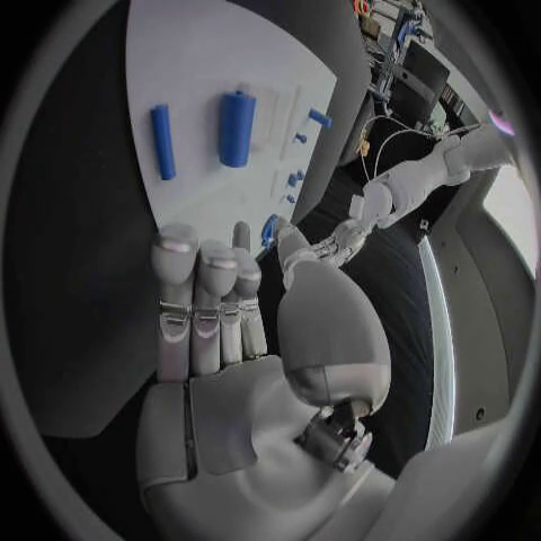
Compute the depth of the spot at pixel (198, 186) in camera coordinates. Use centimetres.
14.8
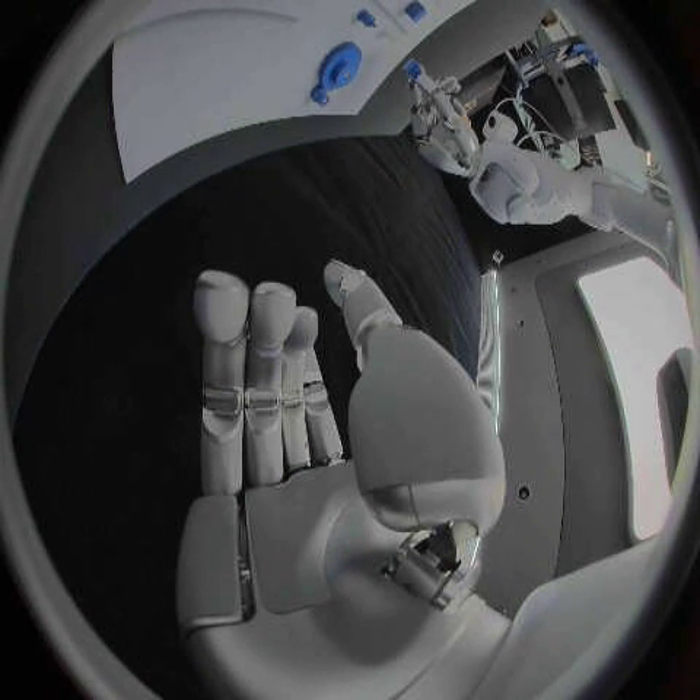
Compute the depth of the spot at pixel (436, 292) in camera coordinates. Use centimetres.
135.9
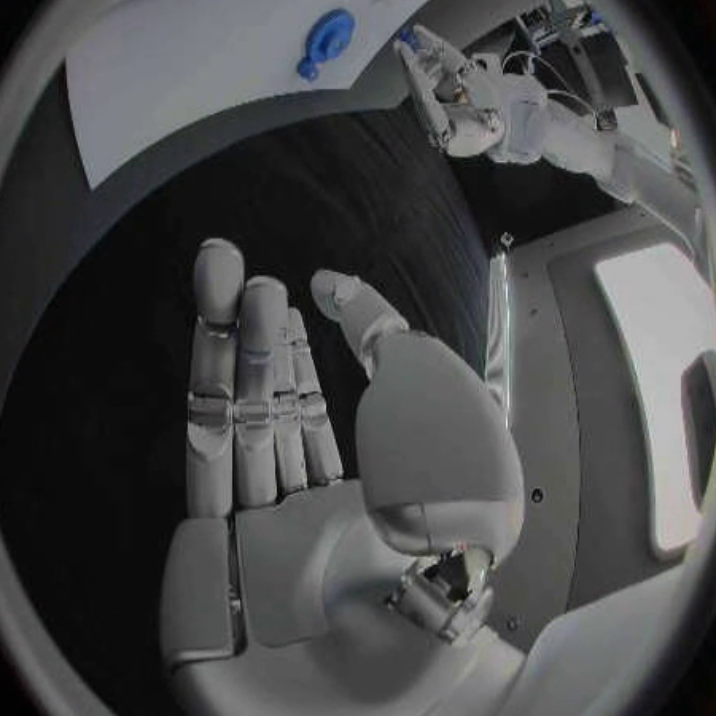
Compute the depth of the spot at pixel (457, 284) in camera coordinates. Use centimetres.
163.4
